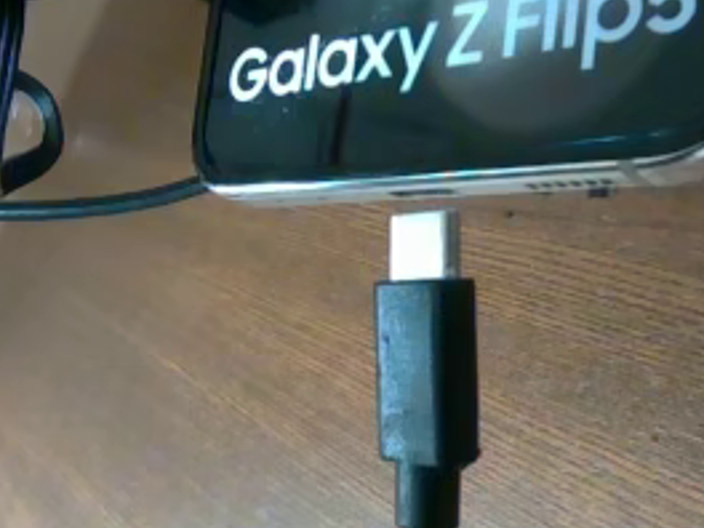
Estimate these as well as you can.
Q1. Judging from the image, how far is pixel [172, 382] from pixel [108, 356]? Answer in cm. A rough figure will do. Digits only.
A1. 8

Q2. For the log: distance between pixel [486, 500] and pixel [657, 454]? Answer in cm. A rough figure will do. Digits only.
A2. 5

Q3. I'd like the distance from the camera to pixel [108, 356]. Answer in cm. A rough figure will do. Digits only.
A3. 46

Q4. What's the depth of pixel [361, 340] in this frame? Answer in cm. A rough figure will do. Digits only.
A4. 30

Q5. How far is pixel [305, 518] to pixel [361, 340]? Answer in cm. A rough figure will do. Digits only.
A5. 6

Q6. What is the distance between the camera and pixel [172, 382]? Answer in cm. A rough figure will do. Digits only.
A6. 40

